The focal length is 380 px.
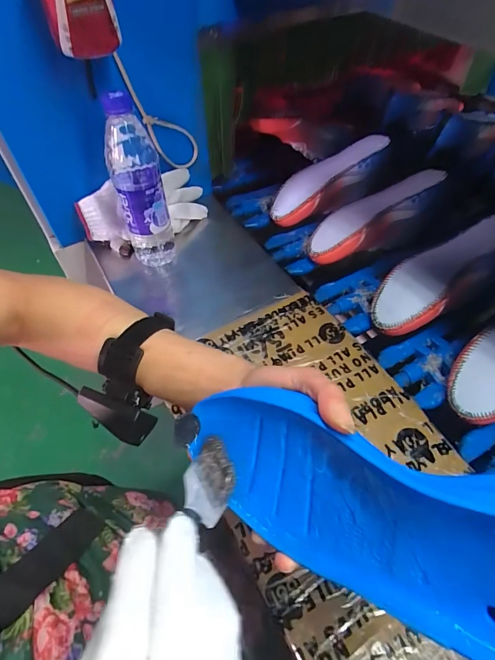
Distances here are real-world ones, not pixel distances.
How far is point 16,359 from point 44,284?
1154mm

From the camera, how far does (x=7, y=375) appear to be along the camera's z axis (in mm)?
1297

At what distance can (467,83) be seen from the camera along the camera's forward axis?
887 millimetres

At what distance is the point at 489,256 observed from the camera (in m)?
0.513

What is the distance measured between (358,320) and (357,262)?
0.380 ft

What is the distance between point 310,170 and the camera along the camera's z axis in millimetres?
683

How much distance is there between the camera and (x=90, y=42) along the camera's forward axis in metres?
0.392

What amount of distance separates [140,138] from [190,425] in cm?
35.6

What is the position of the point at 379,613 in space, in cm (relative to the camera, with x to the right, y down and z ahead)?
(11.1, 23.9, 31.7)

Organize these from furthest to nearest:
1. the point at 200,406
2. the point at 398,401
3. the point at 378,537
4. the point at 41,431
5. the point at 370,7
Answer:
1. the point at 41,431
2. the point at 370,7
3. the point at 398,401
4. the point at 200,406
5. the point at 378,537

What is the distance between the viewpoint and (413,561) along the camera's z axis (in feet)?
0.650

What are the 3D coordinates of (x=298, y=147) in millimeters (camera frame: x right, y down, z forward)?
(100, -355, 732)

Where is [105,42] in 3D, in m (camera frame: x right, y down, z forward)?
(-0.150, -0.305, 0.398)

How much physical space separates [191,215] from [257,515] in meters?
0.491

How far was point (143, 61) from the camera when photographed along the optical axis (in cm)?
59.8

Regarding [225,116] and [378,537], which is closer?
[378,537]

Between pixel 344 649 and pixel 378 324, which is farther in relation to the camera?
pixel 378 324

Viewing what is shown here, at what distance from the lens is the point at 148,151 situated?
1.554ft

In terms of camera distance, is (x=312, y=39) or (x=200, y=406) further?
(x=312, y=39)

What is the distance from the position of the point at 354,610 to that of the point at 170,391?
9.49 inches

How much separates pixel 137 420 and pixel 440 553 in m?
0.232

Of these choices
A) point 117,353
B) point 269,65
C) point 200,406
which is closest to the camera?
point 200,406

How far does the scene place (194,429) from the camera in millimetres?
287
